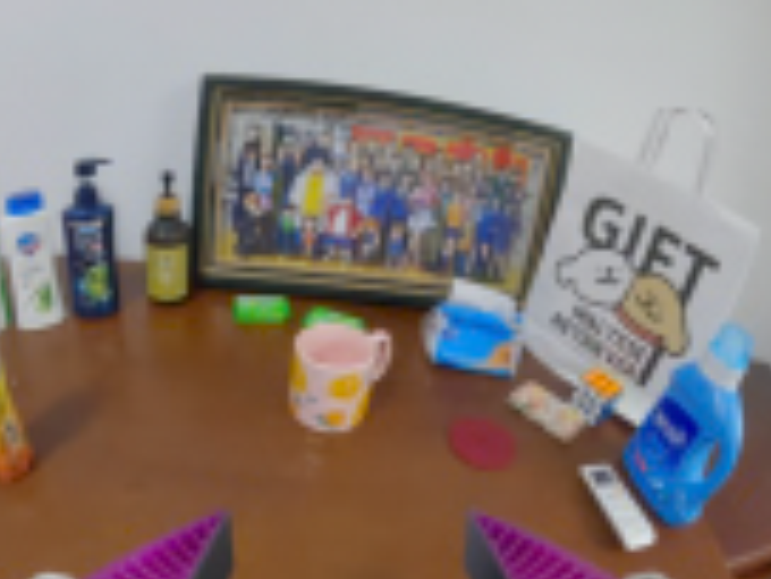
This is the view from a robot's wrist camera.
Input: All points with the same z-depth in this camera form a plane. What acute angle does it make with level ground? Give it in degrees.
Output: Approx. 63°
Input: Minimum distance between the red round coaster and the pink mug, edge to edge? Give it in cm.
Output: Approx. 10.2 centimetres
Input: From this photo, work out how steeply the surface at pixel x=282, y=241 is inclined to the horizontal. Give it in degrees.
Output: Approx. 83°
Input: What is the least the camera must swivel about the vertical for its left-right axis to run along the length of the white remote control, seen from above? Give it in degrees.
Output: Approx. 73°
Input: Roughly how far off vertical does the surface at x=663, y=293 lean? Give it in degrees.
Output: Approx. 3°
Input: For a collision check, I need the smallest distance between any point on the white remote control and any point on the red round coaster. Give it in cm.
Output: Approx. 8.8 centimetres
